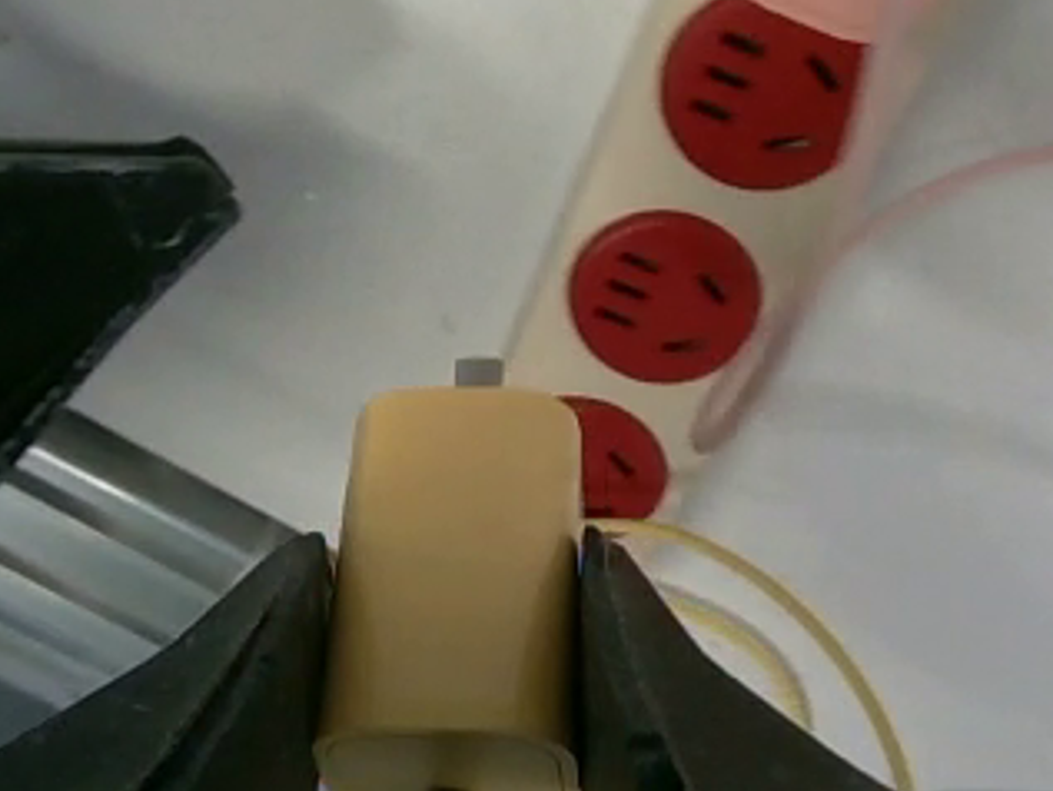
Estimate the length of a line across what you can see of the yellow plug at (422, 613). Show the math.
Physical span ≈ 2.5 cm
Opposite edges: (332, 614), (571, 612)
Span in the image = √((571 − 332)² + (614 − 612)²) = 239 px
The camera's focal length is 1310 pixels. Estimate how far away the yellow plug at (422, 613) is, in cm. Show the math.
Depth = focal length × physical span ÷ span in the image = 1310 × 2.5 ÷ 239 = 13.7 cm
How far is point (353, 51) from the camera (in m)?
0.262
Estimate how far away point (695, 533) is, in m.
0.316
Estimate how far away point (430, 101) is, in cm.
26.6
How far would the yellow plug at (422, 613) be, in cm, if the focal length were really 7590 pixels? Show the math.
Depth = focal length × physical span ÷ span in the image = 7590 × 2.5 ÷ 239 = 79.4 cm
